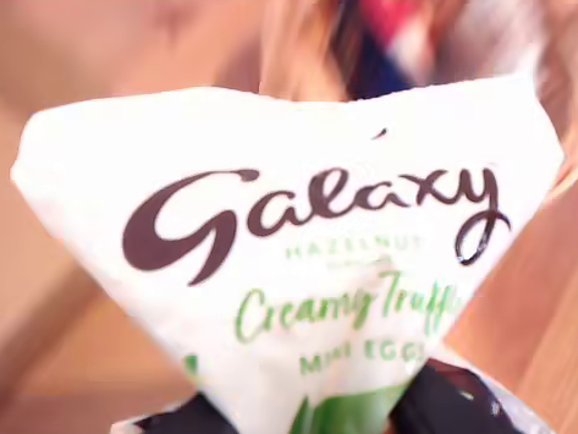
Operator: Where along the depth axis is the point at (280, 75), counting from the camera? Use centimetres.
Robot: Around 26.4 cm
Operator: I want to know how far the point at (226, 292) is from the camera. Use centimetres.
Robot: Around 9.2 cm
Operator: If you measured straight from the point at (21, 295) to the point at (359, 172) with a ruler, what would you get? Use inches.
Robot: Around 8.1 in
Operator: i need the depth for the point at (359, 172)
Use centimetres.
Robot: Around 9.5 cm
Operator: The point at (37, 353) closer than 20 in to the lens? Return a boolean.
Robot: True
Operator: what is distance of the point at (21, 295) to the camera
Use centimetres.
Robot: Around 24.8 cm
